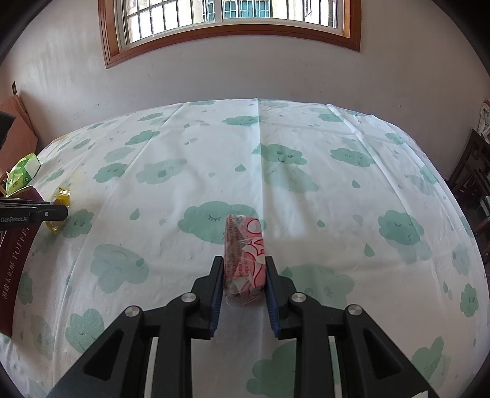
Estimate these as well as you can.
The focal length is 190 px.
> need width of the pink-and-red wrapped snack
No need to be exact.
1 inch
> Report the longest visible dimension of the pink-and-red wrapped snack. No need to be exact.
2 inches
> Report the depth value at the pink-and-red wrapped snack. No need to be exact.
4 inches
